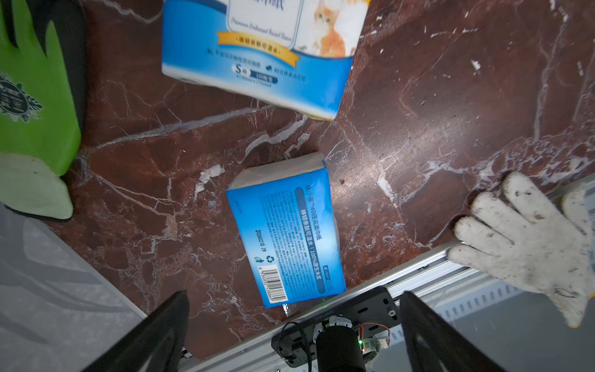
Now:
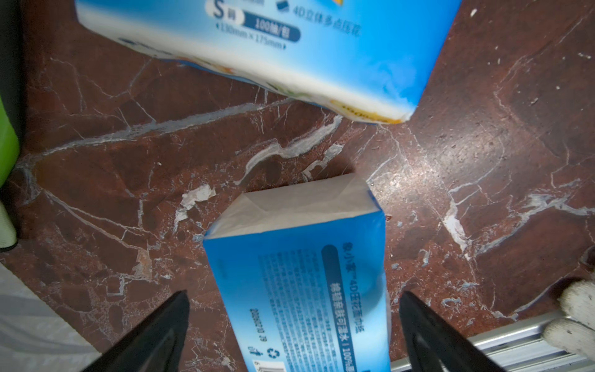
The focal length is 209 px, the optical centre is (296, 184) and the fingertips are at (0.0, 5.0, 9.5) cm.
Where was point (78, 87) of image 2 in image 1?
[126, 99]
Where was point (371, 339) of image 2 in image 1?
[326, 244]
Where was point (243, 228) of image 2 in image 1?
[250, 183]
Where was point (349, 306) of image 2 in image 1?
[312, 223]
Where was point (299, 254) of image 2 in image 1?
[282, 193]
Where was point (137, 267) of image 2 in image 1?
[165, 230]
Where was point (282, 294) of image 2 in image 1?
[274, 218]
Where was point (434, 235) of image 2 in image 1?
[373, 192]
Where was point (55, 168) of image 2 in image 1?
[106, 157]
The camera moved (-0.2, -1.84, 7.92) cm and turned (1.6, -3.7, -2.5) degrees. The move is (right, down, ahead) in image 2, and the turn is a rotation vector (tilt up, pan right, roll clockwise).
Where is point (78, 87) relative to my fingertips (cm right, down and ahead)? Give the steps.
Same point in image 1: (126, 99)
Lens distortion: small
Without the rotation = (126, 99) rotated by (-1.6, 3.7, 2.5) degrees = (152, 103)
Shift in x = 152 − 78 = 74 px
Pixels from centre = 152 − 296 = -144 px
Depth = (focal length × move right − pixels from centre × move ahead) / shift = (209 × (-0.2) − (-144) × 7.92) / 74 = (-41.8 − (-1140.48)) / 74 = 1098.68 / 74 = 14.8 cm
Right of the camera ≈ -15.5 cm
Down from the camera ≈ -6.5 cm
From the fingertips = (right, down, depth) − fingertips = (-15.5, -6.5, 14.8) − (0.0, 5.0, 9.5) = (-15.5, -11.5, 5.3) cm
Is that point where the fingertips would close? no
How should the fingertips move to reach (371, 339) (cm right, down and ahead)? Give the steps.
Same point in image 1: (326, 244)
Lens distortion: small
Without the rotation = (326, 244) rotated by (-1.6, 3.7, 2.5) degrees = (337, 253)
Shift in y = 253 − 339 = -86 px
Pixels from centre = 253 − 184 = 69 px
Depth = (focal length × move down − pixels from centre × move ahead) / shift = (209 × (-1.84) − 69 × 7.92) / (-86) = (-384.56 − 546.48) / (-86) = -931.04 / (-86) = 10.8 cm
Right of the camera ≈ 3.9 cm
Down from the camera ≈ 7.5 cm
From the fingertips = (right, down, depth) − fingertips = (3.9, 7.5, 10.8) − (0.0, 5.0, 9.5) = (3.9, 2.5, 1.3) cm
Is that point where the fingertips would close? no
